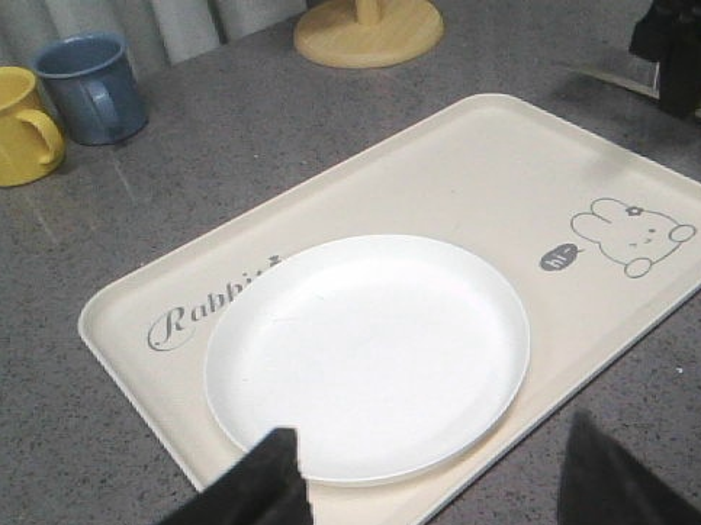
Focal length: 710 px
Width-wise, the blue mug at <86, 73> comes in at 2.5 inches.
Edge to edge, the round white plate at <379, 344> spans 7.1 inches.
Physically, the blue mug at <86, 73> is about 3.6 inches in length.
The z-distance from the camera to the blue mug at <86, 73> is 21.9 inches.
Ranking the yellow mug at <19, 141> and the round white plate at <379, 344> by depth, the farther comes out as the yellow mug.
The vector from the round white plate at <379, 344> to the blue mug at <86, 73> has a length of 13.5 inches.
